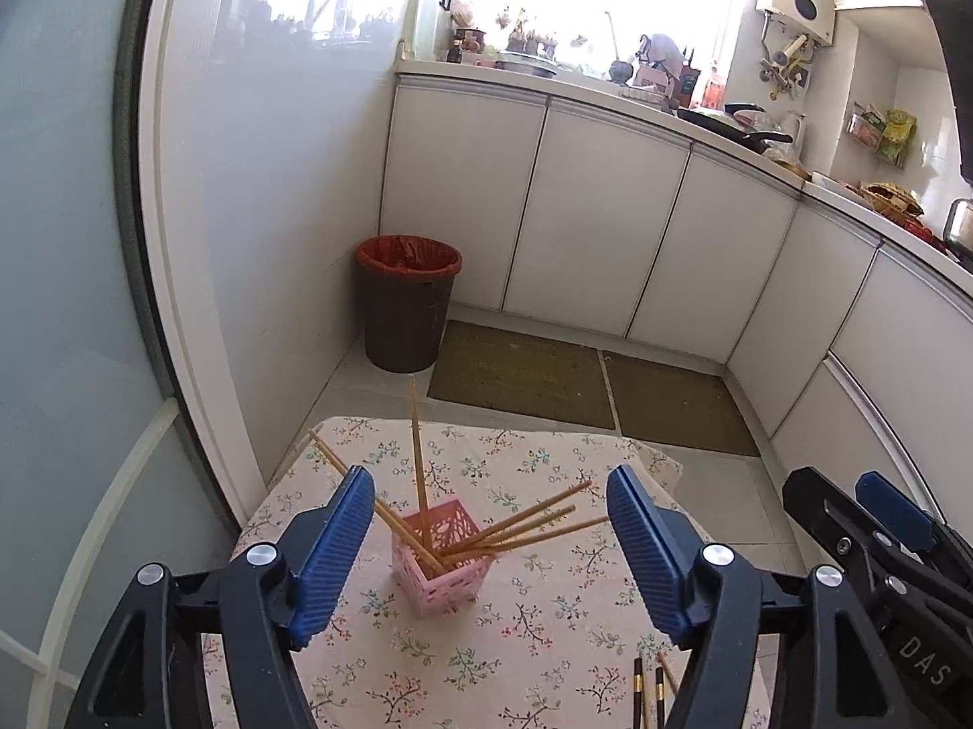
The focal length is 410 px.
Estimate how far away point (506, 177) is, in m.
1.012
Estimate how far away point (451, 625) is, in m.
0.359
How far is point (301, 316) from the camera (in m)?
0.761
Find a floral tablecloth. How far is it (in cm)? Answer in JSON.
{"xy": [493, 689], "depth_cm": 30.8}
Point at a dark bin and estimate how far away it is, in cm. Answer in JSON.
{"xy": [408, 308], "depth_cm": 95.4}
